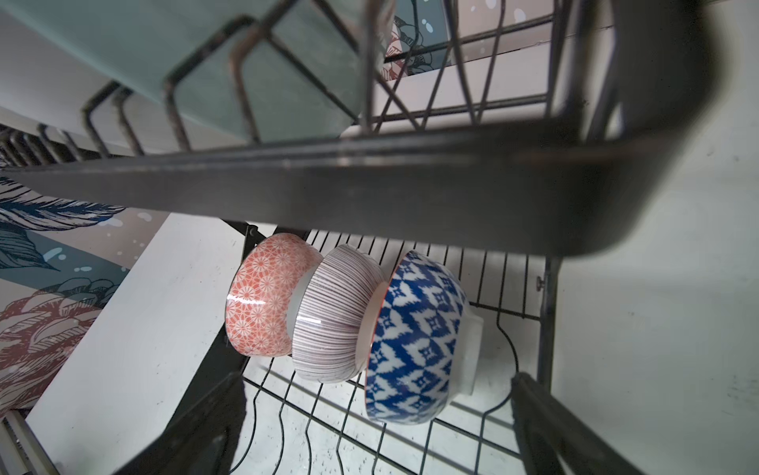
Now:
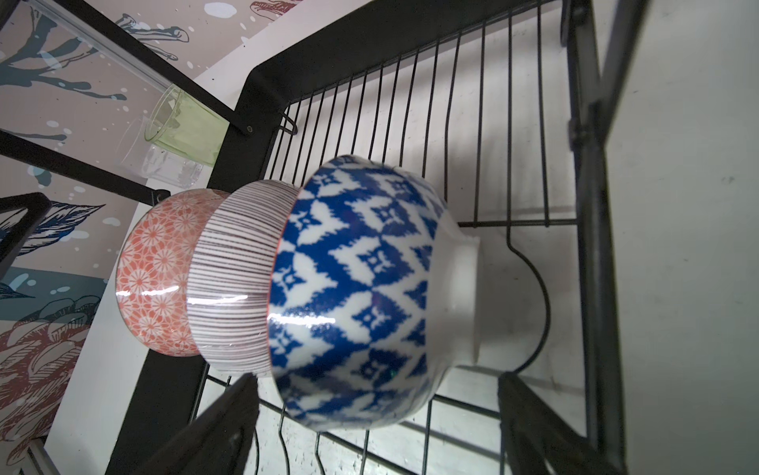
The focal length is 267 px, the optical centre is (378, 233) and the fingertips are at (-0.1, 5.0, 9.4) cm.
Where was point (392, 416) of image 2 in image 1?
[423, 415]
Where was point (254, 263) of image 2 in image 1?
[343, 303]
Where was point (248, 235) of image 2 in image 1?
[341, 284]
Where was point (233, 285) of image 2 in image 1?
[329, 315]
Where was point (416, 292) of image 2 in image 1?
[450, 344]
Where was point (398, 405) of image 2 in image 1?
[429, 407]
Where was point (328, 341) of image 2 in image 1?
[403, 361]
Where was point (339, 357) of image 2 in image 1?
[407, 371]
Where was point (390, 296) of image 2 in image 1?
[438, 344]
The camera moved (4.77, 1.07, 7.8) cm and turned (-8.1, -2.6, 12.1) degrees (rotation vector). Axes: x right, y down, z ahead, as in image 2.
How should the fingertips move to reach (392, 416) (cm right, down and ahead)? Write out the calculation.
In image 1: (423, 415)
Lens distortion: small
Without the rotation = (423, 415) rotated by (8.1, 2.6, -12.1) degrees = (463, 353)
Disparity in x = 463 - 392 = 71 px
Pixels from centre = 463 - 378 = 85 px
Depth = (focal length * move right - pixels from centre * move ahead) / disparity = (267 * 4.77 - 85 * 7.8) / 71 = (1273.59 - 663) / 71 = 610.59 / 71 = 8.6 cm
Right of the camera ~ 0.5 cm
Down from the camera ~ 5.5 cm
From the fingertips = (right, down, depth) - fingertips = (0.5, 5.5, 8.6) - (-0.1, 5.0, 9.4) = (0.6, 0.5, -0.8) cm
Between the fingers? yes
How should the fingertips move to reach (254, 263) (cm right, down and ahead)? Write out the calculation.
In image 1: (343, 303)
Lens distortion: small
Without the rotation = (343, 303) rotated by (8.1, 2.6, -12.1) degrees = (367, 268)
Disparity in x = 367 - 254 = 113 px
Pixels from centre = 367 - 378 = -11 px
Depth = (focal length * move right - pixels from centre * move ahead) / disparity = (267 * 4.77 - (-11) * 7.8) / 113 = (1273.59 - (-85.8)) / 113 = 1359.39 / 113 = 12.0 cm
Right of the camera ~ -5.6 cm
Down from the camera ~ 1.2 cm
From the fingertips = (right, down, depth) - fingertips = (-5.6, 1.2, 12.0) - (-0.1, 5.0, 9.4) = (-5.5, -3.8, 2.6) cm
Between the fingers? no
